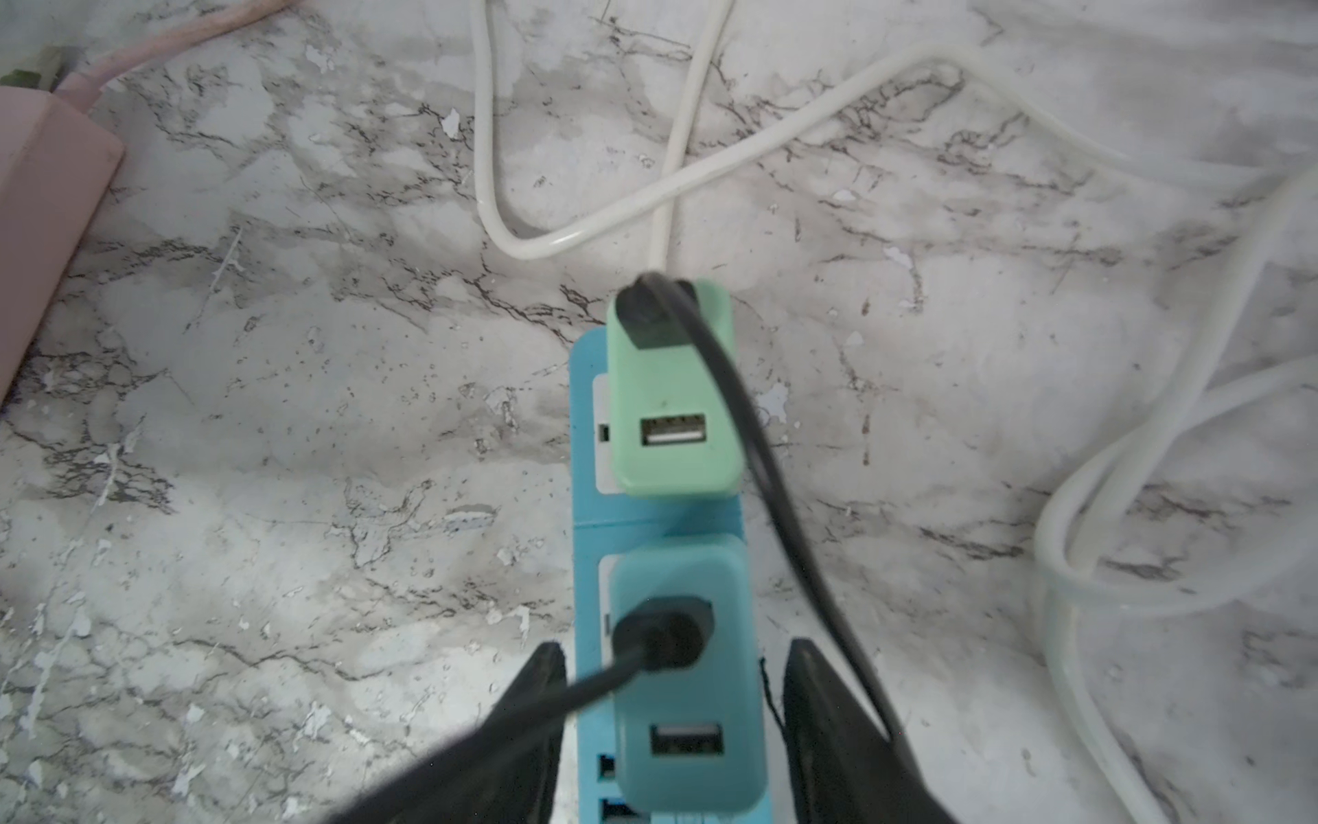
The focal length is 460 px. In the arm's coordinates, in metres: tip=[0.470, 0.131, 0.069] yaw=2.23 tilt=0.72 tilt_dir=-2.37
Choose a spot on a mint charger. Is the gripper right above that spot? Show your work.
Mint charger: pixel (671, 400)
Spot straight below the gripper: (665, 672)
Offset right in the image ≈ 0.003 m
Offset up in the image ≈ 0.048 m
Image right, in the arm's axes = (cos(yaw), sin(yaw)) = (cos(2.23), sin(2.23)) = (-0.612, 0.790)
Image up, in the arm's axes = (-sin(yaw), cos(yaw)) = (-0.790, -0.612)
Move = offset right × image right + offset up × image up = 0.003 × (-0.612, 0.790) + 0.048 × (-0.790, -0.612) = (-0.040, -0.027) m
New position = tip + move = (0.470, 0.131) + (-0.040, -0.027) = (0.430, 0.104) m
Distance to move = √((-0.040)² + (-0.027)²) = 0.048 m
Lined up (within 0.02 m)? 0.048 ≥ 0.02, so no
